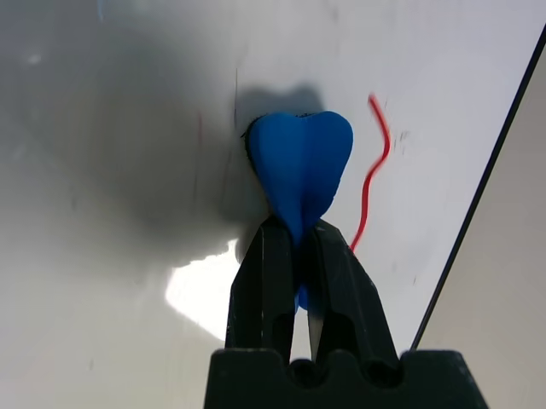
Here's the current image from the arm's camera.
Input: Is the point at (448, 187) or is the eraser at (299, 170) the farther one from the camera?
Output: The point at (448, 187).
Input: Quick one: depth of the point at (55, 319) (inches)?
Output: Approximately 4.6 inches.
Input: Which one is more distant from the lens: the point at (373, 106) or the point at (67, 277)?
Output: The point at (373, 106).
Input: How far from the camera would you say the point at (435, 373) is (inches)?
Output: Approximately 2.4 inches.
Input: Farther one, the point at (235, 154) or the point at (212, 341)?
Output: The point at (212, 341).
